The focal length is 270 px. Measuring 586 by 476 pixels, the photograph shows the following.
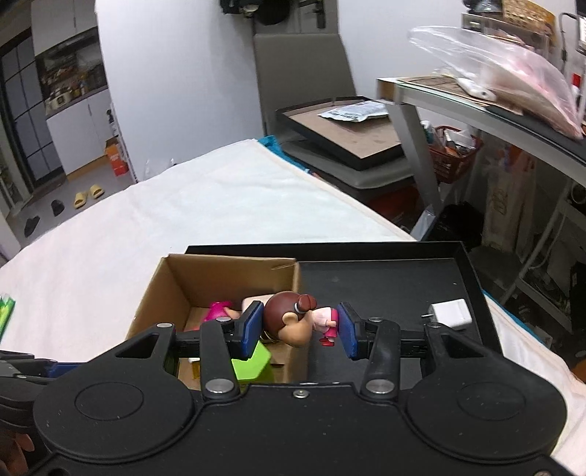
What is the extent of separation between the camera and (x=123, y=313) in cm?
33.7

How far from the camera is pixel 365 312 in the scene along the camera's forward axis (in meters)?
0.320

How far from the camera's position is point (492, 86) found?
0.270 metres

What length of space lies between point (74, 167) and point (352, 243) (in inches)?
111.73

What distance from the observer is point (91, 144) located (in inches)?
75.52

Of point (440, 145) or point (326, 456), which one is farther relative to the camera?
point (440, 145)

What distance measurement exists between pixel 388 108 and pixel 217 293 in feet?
1.259

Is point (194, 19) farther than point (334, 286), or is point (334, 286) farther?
point (194, 19)

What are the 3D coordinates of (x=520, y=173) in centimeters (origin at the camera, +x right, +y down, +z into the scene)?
(48.6, -15.1, 44.6)

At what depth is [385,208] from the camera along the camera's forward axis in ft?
2.382

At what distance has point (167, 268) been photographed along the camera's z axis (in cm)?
27.8

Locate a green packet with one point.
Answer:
(6, 311)

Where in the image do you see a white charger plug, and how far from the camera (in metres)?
(449, 313), 0.282 metres

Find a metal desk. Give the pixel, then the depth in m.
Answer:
(476, 106), 0.262 m

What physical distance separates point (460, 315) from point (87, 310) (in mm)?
544

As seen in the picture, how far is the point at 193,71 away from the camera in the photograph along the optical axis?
1.260 m

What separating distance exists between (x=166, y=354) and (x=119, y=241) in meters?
0.512

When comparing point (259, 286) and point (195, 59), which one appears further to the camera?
point (195, 59)

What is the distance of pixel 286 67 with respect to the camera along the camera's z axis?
77.9cm

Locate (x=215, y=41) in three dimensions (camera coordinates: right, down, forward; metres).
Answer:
(-0.491, -1.155, 1.214)
